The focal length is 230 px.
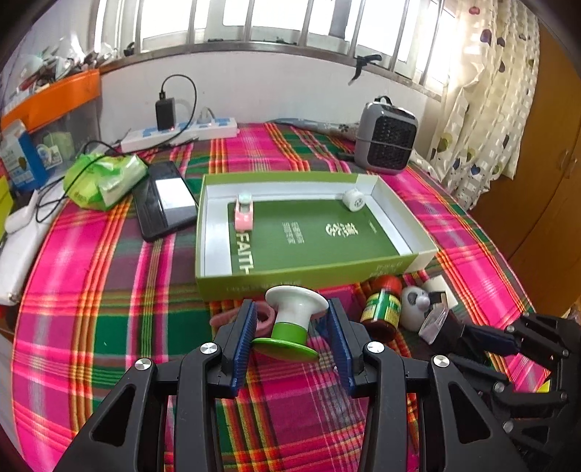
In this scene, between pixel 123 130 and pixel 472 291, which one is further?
pixel 123 130

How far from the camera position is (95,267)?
6.63 inches

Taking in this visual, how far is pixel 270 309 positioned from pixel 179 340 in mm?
75

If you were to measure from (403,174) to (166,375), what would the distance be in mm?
504

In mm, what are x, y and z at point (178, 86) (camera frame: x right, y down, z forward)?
(-269, -368, 408)

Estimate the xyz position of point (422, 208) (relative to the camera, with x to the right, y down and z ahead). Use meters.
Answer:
(0.225, -0.050, 0.336)

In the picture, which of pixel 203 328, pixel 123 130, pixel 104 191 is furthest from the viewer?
pixel 123 130

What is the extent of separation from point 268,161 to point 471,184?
884 millimetres

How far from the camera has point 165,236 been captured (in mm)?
213

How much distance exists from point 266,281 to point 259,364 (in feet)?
0.205

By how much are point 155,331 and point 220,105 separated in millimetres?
525

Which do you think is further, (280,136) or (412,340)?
(280,136)

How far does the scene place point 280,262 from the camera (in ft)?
0.688

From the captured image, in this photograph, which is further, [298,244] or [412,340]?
[298,244]

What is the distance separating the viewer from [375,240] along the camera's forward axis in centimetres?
25.3

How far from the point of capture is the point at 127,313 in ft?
0.481

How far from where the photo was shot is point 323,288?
0.641ft

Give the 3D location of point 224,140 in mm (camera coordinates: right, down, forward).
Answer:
(-130, -190, 406)

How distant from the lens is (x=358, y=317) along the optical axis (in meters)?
0.180

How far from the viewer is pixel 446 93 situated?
0.460 metres

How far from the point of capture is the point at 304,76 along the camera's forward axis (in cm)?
47.0

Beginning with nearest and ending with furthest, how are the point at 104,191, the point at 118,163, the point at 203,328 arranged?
the point at 203,328
the point at 104,191
the point at 118,163

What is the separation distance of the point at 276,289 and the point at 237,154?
1.050 ft
